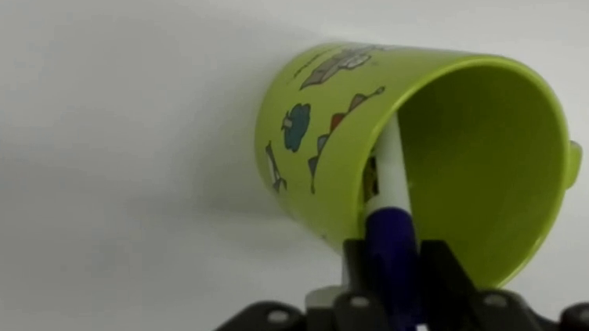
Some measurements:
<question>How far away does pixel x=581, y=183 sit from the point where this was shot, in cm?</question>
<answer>32.1 cm.</answer>
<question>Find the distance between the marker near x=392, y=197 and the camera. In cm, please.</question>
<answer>18.0 cm.</answer>
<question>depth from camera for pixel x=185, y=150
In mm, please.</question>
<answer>236 mm.</answer>
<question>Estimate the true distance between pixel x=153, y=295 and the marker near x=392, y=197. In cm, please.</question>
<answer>12.2 cm.</answer>
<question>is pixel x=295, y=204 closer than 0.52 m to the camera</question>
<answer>Yes.</answer>
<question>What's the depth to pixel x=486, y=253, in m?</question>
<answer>0.207 m.</answer>
